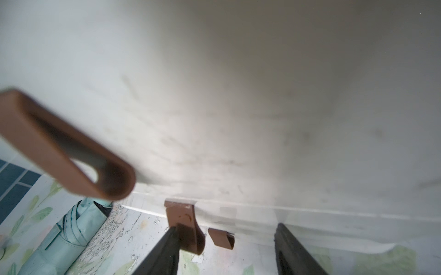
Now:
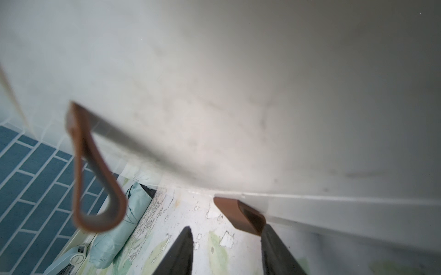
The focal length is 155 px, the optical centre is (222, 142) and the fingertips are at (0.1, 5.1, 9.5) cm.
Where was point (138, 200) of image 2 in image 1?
[90, 220]
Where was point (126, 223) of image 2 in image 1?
[74, 246]
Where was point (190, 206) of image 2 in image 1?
[160, 228]
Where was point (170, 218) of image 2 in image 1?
[136, 239]
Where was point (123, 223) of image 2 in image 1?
[70, 247]
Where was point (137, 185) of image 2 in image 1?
[90, 203]
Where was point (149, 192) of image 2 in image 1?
[104, 211]
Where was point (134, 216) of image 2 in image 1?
[84, 238]
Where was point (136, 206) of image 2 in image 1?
[88, 227]
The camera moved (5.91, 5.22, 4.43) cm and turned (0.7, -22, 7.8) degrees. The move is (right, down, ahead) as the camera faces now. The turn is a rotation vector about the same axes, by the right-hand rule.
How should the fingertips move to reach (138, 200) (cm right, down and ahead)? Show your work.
Same point in image 1: (90, 220)
Lens distortion: small
With the camera's turn undone = (90, 220) rotated by (-0.7, 22, -7.8) degrees = (179, 218)
Shift in x = 179 − 138 = 41 px
Pixels from centre = 179 − 222 = -43 px
Depth = (focal length × move right − pixels from centre × move ahead) ÷ shift = (155 × 5.91 − (-43) × 4.43) ÷ 41 = (916.05 − (-190.49)) ÷ 41 = 1106.54 ÷ 41 = 27.0 cm
Right of the camera ≈ -14.7 cm
Down from the camera ≈ 9.4 cm
Offset = (right, down, depth) − fingertips = (-14.7, 9.4, 27.0) − (0.1, 5.1, 9.5) = (-14.8, 4.3, 17.5) cm
If I closed now, would that point be between the fingertips? no
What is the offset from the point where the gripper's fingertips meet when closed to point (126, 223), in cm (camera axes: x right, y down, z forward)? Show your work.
Same point in image 1: (74, 246)
Lens distortion: small
With the camera's turn undone = (74, 246) rotated by (-0.7, 22, -7.8) degrees = (171, 238)
Shift in x = 171 − 126 = 45 px
Pixels from centre = 171 − 222 = -51 px
Depth = (focal length × move right − pixels from centre × move ahead) ÷ shift = (155 × 5.91 − (-51) × 4.43) ÷ 45 = (916.05 − (-225.93)) ÷ 45 = 1141.98 ÷ 45 = 25.4 cm
Right of the camera ≈ -15.9 cm
Down from the camera ≈ 12.3 cm
Offset = (right, down, depth) − fingertips = (-15.9, 12.3, 25.4) − (0.1, 5.1, 9.5) = (-16.0, 7.2, 15.9) cm
If I closed now, would that point be between the fingertips? no
